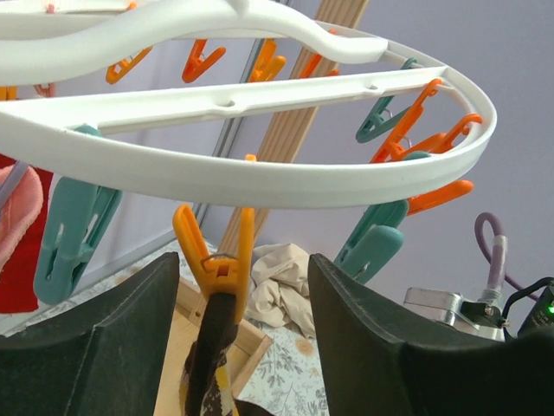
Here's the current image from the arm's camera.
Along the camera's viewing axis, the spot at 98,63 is 7.6 inches out.
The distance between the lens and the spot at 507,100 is 26.3 inches.
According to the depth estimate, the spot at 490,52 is 25.9 inches from the camera.
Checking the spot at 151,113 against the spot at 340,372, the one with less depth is the spot at 340,372.
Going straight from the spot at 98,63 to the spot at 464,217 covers 28.4 inches.
